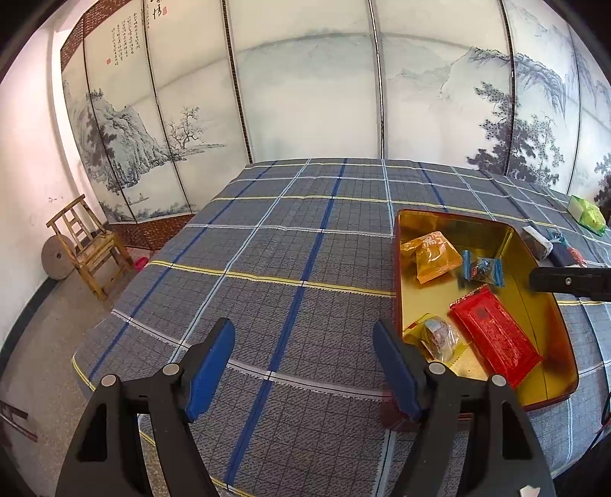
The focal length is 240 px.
- the spot at x=367, y=207/the spot at x=257, y=133 closer to camera: spot at x=367, y=207
- the spot at x=130, y=118 to the spot at x=189, y=274 dist (cm): 119.9
- the spot at x=168, y=373 range from camera (cm): 6.7
- the spot at x=189, y=274 depth from viewpoint (cm): 29.7
